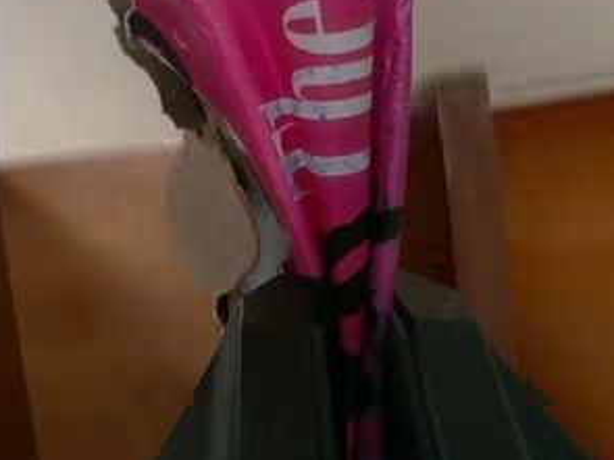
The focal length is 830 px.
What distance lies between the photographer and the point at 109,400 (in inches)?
10.19

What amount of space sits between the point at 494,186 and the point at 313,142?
0.268 feet

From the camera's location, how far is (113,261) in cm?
25.3

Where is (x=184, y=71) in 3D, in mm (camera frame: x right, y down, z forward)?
(-13, -17, 86)

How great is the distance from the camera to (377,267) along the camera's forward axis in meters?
0.083

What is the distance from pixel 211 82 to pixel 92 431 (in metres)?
0.203

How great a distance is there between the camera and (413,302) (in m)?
0.081

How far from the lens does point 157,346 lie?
0.847ft

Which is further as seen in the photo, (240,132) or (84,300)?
(84,300)

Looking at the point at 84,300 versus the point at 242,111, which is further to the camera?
the point at 84,300

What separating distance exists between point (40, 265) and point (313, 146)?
0.628 feet

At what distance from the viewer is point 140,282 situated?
25.4cm

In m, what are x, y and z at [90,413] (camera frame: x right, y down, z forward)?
(-0.069, 0.059, 0.258)

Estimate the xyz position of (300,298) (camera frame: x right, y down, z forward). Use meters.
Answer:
(-0.001, 0.007, 0.083)

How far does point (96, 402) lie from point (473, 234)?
0.505ft

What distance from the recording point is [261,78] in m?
0.079

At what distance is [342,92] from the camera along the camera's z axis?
7.8cm

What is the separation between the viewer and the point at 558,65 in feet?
0.977

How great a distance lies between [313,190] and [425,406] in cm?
2.4
